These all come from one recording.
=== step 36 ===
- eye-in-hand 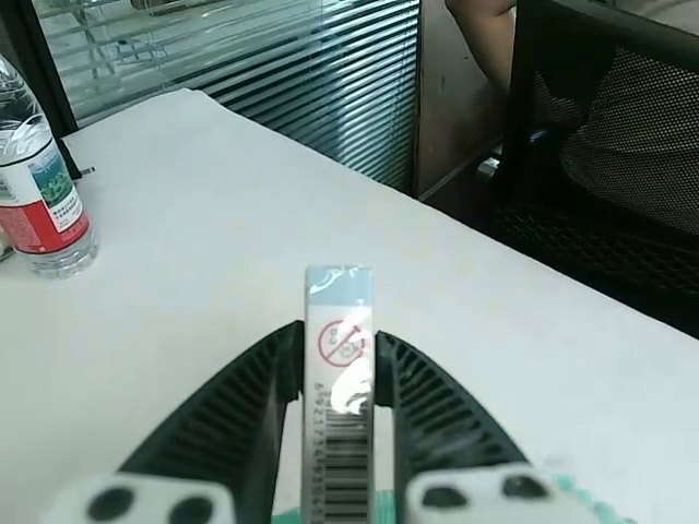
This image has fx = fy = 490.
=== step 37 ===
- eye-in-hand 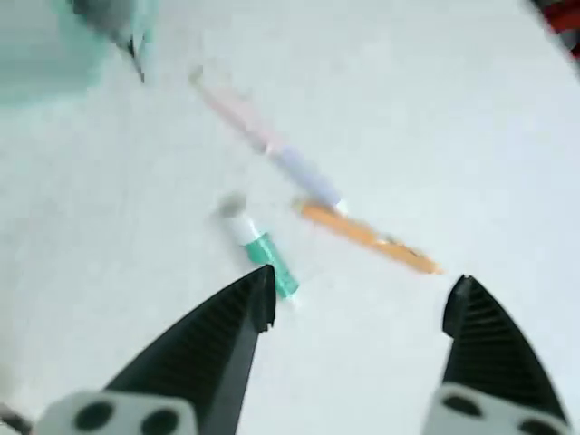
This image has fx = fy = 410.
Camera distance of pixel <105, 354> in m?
0.258 metres
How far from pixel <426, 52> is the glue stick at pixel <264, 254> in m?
0.201 metres
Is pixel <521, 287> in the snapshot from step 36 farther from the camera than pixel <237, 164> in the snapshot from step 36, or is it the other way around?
pixel <237, 164> in the snapshot from step 36
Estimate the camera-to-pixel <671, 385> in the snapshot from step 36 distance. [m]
0.396 metres
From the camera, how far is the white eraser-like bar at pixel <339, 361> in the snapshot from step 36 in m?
0.128 metres
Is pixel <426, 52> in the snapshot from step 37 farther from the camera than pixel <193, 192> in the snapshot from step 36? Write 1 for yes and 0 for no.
0
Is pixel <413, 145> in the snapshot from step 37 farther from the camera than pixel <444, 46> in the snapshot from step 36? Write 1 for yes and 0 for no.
0
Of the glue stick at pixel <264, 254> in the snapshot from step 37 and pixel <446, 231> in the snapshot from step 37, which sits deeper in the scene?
pixel <446, 231> in the snapshot from step 37
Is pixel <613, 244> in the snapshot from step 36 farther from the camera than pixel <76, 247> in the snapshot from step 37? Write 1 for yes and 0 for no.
1
